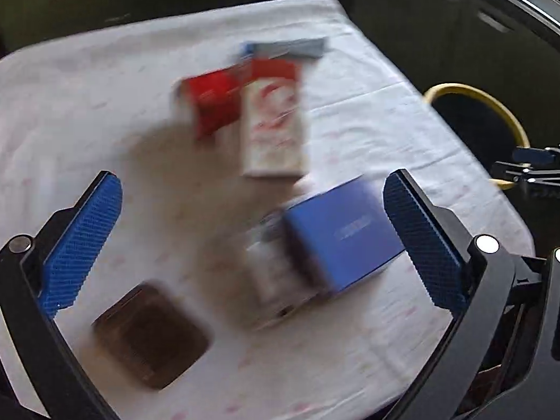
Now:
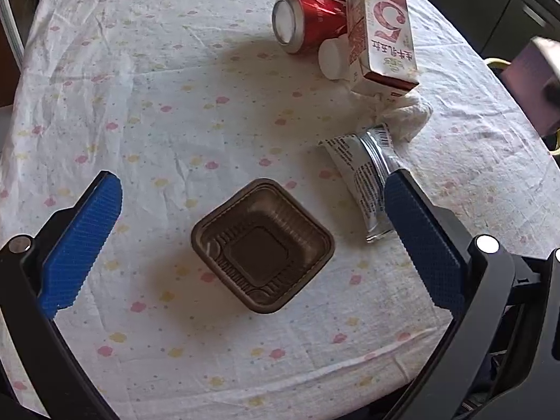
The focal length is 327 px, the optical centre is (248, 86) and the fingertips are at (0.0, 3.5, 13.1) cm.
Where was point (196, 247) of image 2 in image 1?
[99, 336]
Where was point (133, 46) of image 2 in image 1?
[54, 147]
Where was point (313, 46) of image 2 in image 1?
[210, 134]
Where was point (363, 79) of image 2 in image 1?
[244, 177]
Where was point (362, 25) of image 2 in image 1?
[244, 118]
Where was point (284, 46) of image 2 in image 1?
[188, 132]
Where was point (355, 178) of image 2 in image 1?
[247, 269]
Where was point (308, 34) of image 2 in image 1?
[201, 125]
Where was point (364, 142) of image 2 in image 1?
[256, 233]
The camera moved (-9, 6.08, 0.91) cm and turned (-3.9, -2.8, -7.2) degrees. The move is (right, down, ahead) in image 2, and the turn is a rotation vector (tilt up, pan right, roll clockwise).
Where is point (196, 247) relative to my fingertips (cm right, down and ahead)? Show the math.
Same point in image 1: (99, 336)
Lens distortion: too large to triangulate
Depth by eye: about 16.8 cm
Right of the camera: about -3.0 cm
Down from the camera: about 9.1 cm
Offset = (right, down, depth) - fingertips = (-3.0, 9.1, 16.8) - (0.0, 3.5, 13.1) = (-3.0, 5.6, 3.7) cm
Between the fingers? no
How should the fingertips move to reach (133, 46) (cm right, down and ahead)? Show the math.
Same point in image 1: (54, 147)
Lens distortion: too large to triangulate
Depth by eye: about 32.2 cm
Right of the camera: about -11.9 cm
Down from the camera: about -4.1 cm
Offset = (right, down, depth) - fingertips = (-11.9, -4.1, 32.2) - (0.0, 3.5, 13.1) = (-11.9, -7.6, 19.1) cm
Between the fingers? no
